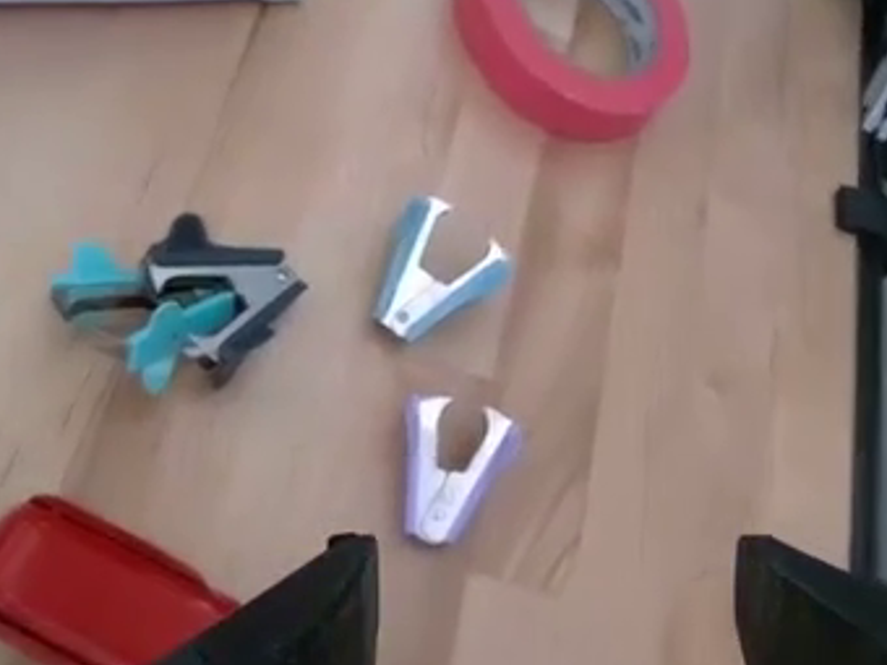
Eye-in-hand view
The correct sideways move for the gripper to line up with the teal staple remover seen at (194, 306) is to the left.
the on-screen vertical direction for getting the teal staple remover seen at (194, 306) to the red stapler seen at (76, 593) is down
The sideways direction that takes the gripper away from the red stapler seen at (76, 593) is right.
